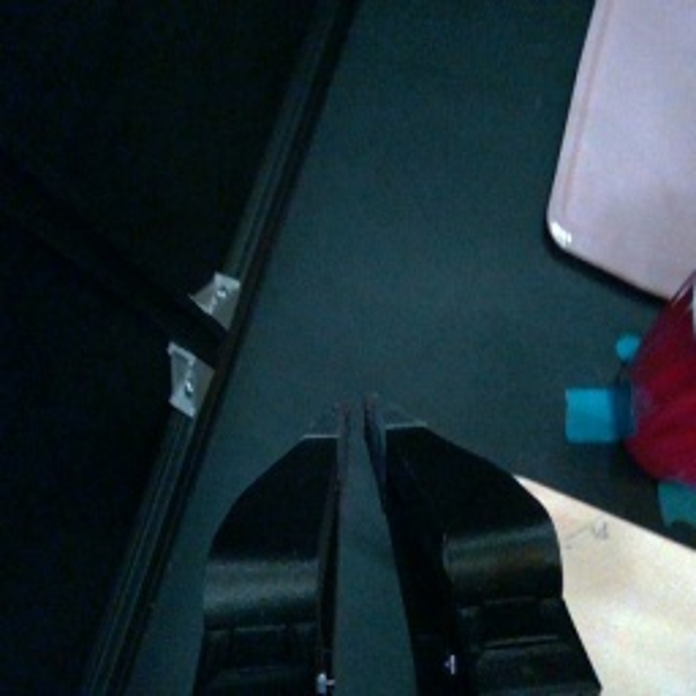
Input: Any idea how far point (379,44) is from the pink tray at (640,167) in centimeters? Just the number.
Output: 21.0
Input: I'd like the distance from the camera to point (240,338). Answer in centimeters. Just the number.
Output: 31.1
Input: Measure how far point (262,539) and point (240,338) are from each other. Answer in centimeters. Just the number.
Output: 24.8
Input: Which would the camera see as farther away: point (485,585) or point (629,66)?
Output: point (629,66)
